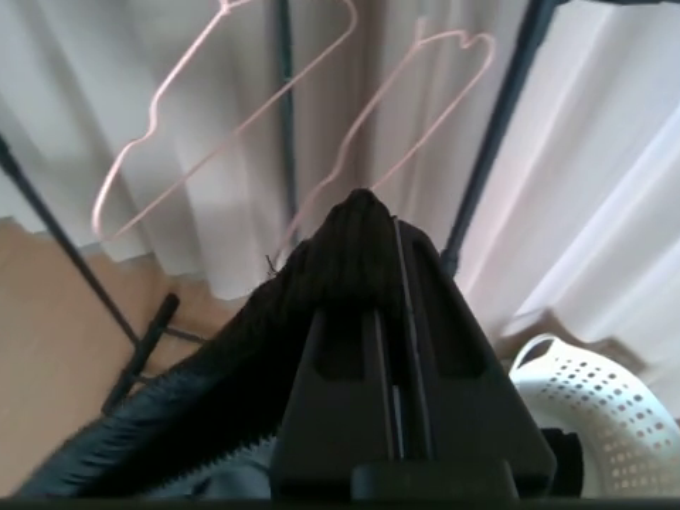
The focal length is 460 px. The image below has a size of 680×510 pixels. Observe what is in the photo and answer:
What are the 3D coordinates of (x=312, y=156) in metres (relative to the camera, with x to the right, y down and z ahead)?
(-0.052, -0.187, 0.877)

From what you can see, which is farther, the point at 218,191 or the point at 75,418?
the point at 75,418

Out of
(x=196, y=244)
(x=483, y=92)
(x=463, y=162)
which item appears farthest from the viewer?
(x=196, y=244)

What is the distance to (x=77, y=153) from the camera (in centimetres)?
118.5

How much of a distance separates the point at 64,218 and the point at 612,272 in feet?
5.021

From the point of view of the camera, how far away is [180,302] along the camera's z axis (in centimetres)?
149.2

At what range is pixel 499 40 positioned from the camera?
0.619 metres

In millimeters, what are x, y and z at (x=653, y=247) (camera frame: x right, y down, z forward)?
(568, -14, 819)

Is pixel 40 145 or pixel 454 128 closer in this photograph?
pixel 454 128

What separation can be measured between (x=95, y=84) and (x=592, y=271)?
1092 mm

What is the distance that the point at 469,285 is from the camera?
1.175 m

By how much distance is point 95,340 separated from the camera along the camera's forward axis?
1.416 m

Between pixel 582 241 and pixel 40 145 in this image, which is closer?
pixel 582 241

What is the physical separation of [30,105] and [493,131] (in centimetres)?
107.6

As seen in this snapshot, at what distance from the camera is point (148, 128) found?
1.024 metres

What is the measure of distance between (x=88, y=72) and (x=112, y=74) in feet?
0.147

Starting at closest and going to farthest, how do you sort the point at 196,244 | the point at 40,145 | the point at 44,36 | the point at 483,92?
the point at 483,92 < the point at 44,36 < the point at 40,145 < the point at 196,244

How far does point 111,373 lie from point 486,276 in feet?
3.601

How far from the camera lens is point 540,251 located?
3.061 feet

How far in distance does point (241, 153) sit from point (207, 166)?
82 mm

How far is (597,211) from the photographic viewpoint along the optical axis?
2.579ft

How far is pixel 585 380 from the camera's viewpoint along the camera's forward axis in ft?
3.786

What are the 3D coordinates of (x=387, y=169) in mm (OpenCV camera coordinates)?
(90, -161, 865)
